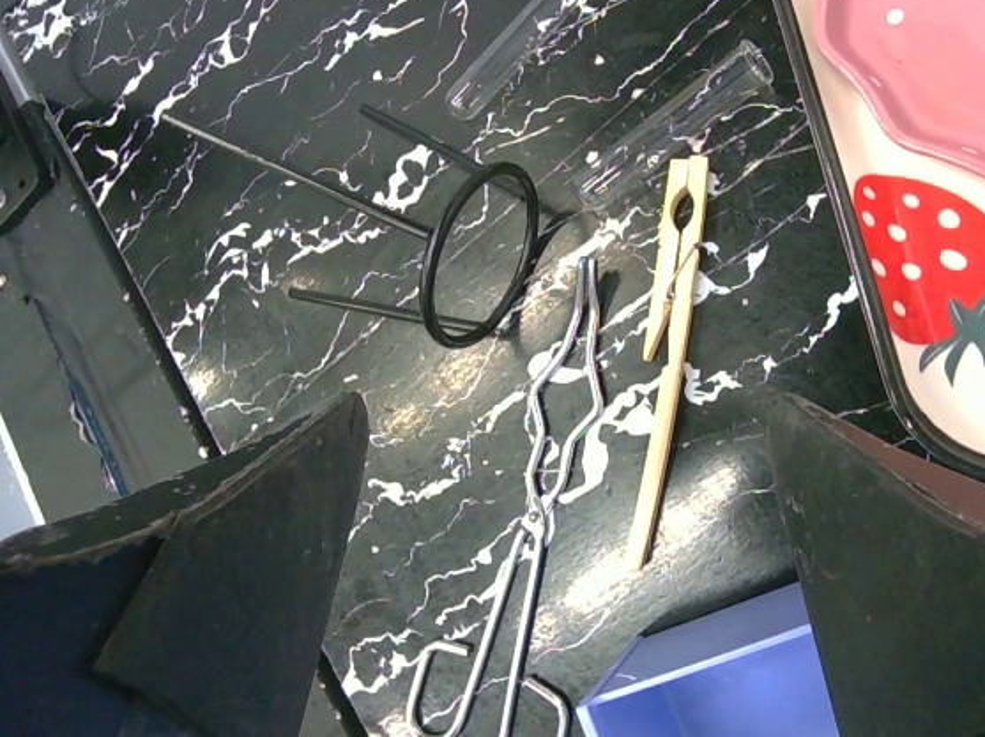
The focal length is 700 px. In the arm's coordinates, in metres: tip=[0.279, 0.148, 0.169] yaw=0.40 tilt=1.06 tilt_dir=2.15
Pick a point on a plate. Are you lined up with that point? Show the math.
Plate: at (977, 4)
Spot straight below the gripper: (681, 421)
Offset right in the picture: about 0.125 m
Offset up in the picture: about 0.160 m
Picture right, in the arm's axes = (cos(yaw), sin(yaw)) = (cos(0.40), sin(0.40)) = (0.921, 0.389)
Picture up, in the arm's axes = (-sin(yaw), cos(yaw)) = (-0.389, 0.921)
Move = offset right * picture right + offset up * picture up = 0.125 * (0.921, 0.389) + 0.160 * (-0.389, 0.921) = (0.053, 0.196) m
Target = tip + move = (0.279, 0.148) + (0.053, 0.196) = (0.332, 0.344) m
Length of the move = sqrt(0.053^2 + 0.196^2) = 0.203 m
Lined up (within 0.02 m)? 0.203 >= 0.02, so no
